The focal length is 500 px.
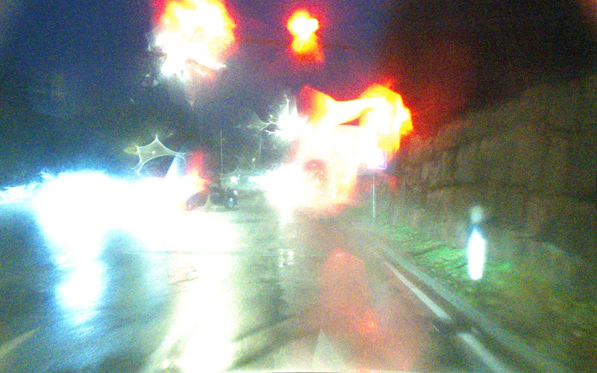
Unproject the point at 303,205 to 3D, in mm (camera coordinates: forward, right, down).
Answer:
(77435, -61, 3266)

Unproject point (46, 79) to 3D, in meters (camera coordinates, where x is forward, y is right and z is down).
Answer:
(25.70, -13.16, -5.06)

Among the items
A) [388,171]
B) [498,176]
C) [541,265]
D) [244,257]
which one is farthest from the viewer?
[388,171]

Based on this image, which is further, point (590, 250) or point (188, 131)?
point (188, 131)

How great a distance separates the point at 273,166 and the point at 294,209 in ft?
23.3

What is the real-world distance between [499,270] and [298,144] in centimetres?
7063

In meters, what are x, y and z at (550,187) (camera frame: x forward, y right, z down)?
(6.38, 3.14, 0.05)

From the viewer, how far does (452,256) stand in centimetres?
864

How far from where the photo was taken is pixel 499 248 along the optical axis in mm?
7575

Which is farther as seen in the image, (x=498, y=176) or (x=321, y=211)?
(x=321, y=211)

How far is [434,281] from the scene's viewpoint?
296 inches

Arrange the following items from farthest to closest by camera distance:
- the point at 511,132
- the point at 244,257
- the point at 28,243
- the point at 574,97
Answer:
1. the point at 28,243
2. the point at 244,257
3. the point at 511,132
4. the point at 574,97

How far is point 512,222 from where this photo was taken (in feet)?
24.2

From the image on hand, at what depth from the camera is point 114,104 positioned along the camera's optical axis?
24.8m

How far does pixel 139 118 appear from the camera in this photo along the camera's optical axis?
2522cm

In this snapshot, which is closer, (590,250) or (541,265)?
(590,250)

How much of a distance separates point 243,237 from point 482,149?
270 inches

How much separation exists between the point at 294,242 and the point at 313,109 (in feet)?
64.5

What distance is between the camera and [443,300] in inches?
265

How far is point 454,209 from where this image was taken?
9.82 m

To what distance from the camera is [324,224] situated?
16.4m

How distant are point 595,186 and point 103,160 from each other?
23491 millimetres

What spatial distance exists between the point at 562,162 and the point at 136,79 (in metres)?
22.6
